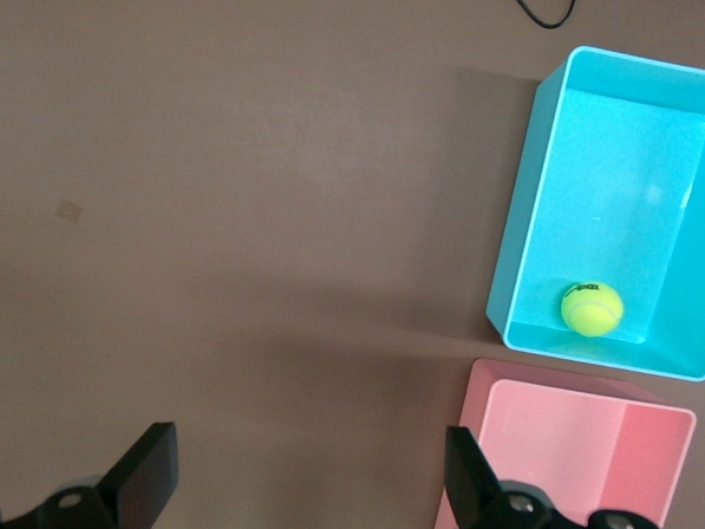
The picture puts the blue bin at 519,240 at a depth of 51.5 centimetres.
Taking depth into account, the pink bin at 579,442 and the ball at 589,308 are 20.8 centimetres apart.
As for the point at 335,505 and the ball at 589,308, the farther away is the point at 335,505.
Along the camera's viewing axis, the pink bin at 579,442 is 62.1 centimetres out.
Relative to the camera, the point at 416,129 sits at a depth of 56.4 centimetres.
